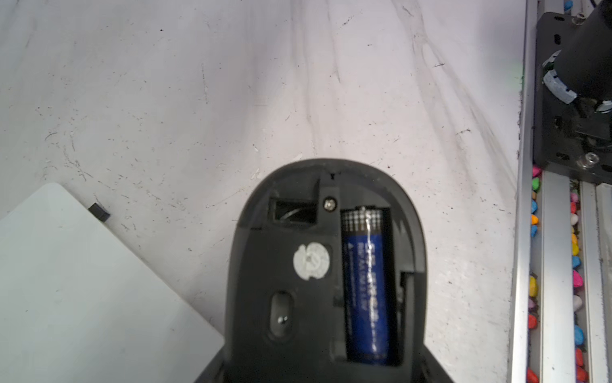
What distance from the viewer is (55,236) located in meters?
0.213

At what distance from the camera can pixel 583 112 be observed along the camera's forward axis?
0.228 m

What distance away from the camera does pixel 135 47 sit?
32.2 cm

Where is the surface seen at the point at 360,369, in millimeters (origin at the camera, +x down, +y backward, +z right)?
(44, -70, 15)

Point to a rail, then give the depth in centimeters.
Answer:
(552, 301), 17.8 centimeters

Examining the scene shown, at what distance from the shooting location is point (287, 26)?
324 millimetres

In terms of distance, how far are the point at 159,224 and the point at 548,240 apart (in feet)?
1.000

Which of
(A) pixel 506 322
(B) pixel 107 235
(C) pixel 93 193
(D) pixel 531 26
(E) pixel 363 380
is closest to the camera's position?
(E) pixel 363 380

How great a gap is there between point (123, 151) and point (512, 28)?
1.391ft

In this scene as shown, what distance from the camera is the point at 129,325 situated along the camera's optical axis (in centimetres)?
17.9

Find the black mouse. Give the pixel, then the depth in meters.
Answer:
(322, 285), 0.075 meters

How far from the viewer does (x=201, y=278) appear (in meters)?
0.200

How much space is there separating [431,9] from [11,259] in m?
0.453

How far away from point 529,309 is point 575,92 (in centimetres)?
18.9

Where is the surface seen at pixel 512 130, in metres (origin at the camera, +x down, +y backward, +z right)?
(-0.053, -0.240, 0.191)

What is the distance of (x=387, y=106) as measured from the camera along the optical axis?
0.858 ft

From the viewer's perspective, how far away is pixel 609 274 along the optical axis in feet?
0.590

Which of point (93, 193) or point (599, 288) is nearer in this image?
point (599, 288)

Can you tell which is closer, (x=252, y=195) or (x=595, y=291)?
(x=252, y=195)

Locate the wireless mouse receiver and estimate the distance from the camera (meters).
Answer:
[98, 213], 0.224 meters
